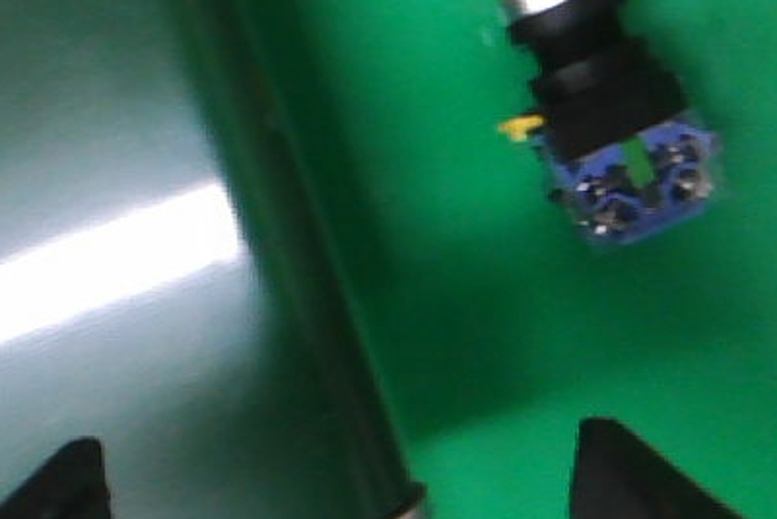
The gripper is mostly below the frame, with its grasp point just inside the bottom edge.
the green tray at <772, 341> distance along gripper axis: 0.128 metres.
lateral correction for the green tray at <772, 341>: Right.
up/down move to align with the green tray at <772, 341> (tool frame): 0.041 metres down.
